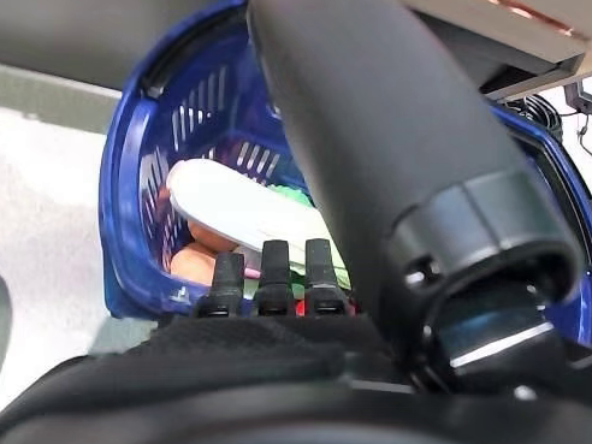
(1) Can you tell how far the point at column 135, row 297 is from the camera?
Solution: approx. 8.2 inches
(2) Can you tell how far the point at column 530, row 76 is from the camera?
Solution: approx. 17.8 inches
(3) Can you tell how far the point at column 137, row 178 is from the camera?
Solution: approx. 9.7 inches
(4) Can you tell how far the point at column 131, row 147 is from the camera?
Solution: approx. 9.8 inches
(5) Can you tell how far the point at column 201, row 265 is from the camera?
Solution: approx. 17.3 inches
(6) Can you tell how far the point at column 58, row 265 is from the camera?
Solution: approx. 19.2 inches
